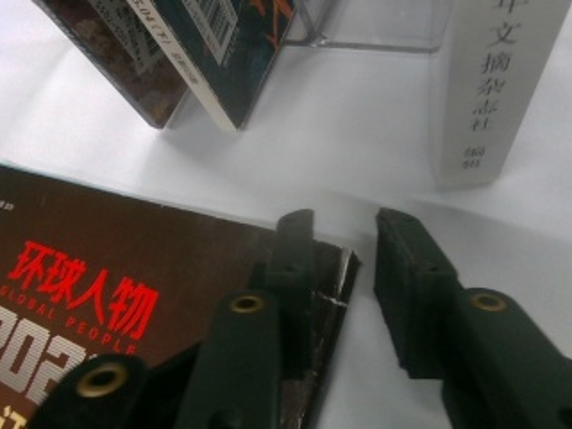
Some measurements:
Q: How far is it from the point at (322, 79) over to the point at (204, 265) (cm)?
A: 8.2 centimeters
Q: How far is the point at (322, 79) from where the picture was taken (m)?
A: 0.148 meters
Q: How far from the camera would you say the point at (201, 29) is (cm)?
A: 11.2 centimeters
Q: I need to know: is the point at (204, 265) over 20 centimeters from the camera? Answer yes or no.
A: no
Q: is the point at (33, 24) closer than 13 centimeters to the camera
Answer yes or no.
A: no
